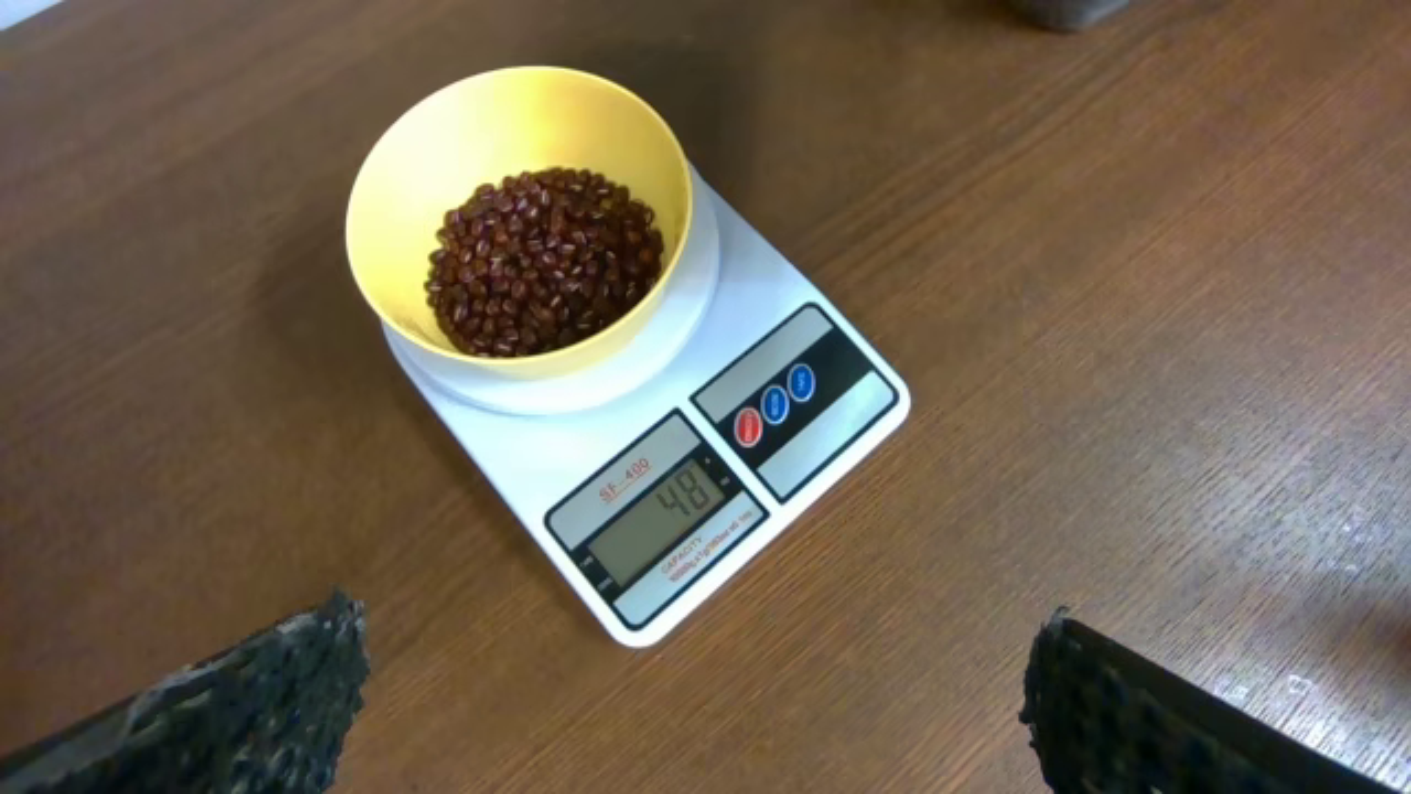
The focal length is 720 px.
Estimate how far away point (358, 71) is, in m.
0.380
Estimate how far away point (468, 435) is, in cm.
28.2
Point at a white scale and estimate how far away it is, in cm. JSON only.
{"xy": [658, 455], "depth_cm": 27.9}
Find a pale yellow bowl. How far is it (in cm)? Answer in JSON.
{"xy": [532, 117], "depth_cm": 28.1}
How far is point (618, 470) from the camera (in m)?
0.277
